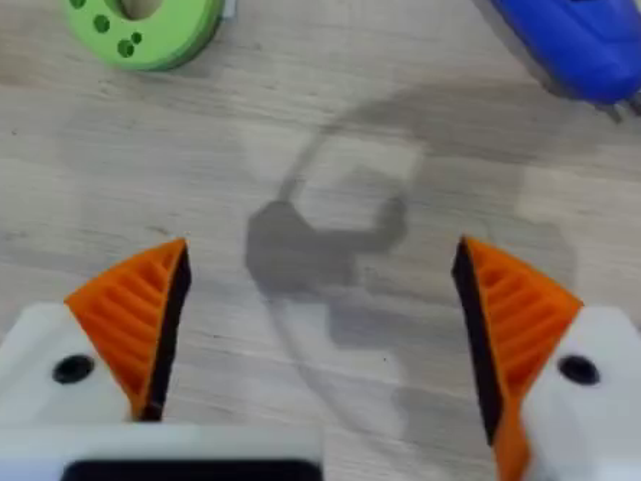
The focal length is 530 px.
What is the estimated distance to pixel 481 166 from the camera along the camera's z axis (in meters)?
0.305

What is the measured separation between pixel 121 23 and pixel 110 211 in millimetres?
114

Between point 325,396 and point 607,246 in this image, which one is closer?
point 607,246

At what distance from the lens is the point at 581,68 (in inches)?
10.15

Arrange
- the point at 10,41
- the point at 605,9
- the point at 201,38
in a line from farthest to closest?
the point at 10,41
the point at 201,38
the point at 605,9

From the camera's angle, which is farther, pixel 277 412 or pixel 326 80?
pixel 277 412

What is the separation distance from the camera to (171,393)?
1.156 ft

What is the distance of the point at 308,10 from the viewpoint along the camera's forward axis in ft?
0.980

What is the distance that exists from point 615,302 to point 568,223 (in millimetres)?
55

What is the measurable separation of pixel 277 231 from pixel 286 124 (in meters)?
0.065

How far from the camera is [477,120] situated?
0.984 feet

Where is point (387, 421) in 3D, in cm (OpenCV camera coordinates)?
(4.2, 11.5, 33.9)

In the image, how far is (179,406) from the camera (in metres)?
0.354

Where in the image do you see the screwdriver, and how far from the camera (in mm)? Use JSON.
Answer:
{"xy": [566, 29], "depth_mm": 251}

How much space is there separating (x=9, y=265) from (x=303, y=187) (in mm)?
205

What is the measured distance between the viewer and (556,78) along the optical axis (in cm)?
29.1

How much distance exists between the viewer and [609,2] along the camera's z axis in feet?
0.803

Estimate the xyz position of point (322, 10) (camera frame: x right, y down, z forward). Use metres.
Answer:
(0.001, -0.131, 0.298)
